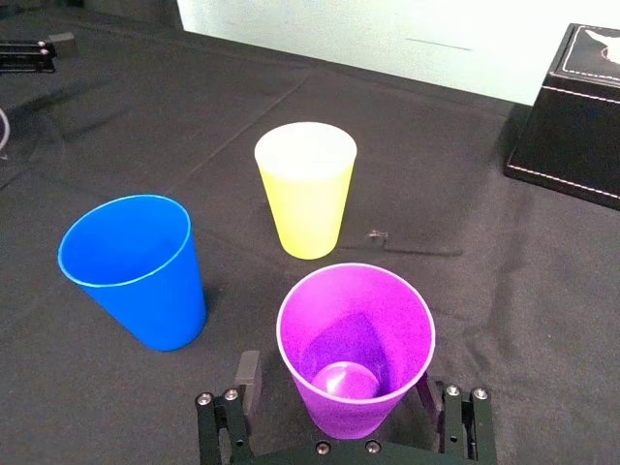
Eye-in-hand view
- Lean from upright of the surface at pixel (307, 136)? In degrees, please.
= 21
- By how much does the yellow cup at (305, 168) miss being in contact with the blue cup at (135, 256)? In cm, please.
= 4.9
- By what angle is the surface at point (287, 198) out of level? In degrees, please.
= 81
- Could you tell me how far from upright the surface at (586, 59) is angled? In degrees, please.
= 89
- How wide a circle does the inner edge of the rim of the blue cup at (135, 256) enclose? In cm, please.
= 6.0
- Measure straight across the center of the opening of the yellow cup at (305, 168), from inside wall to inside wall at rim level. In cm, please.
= 5.7
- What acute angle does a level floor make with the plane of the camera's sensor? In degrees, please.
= 44
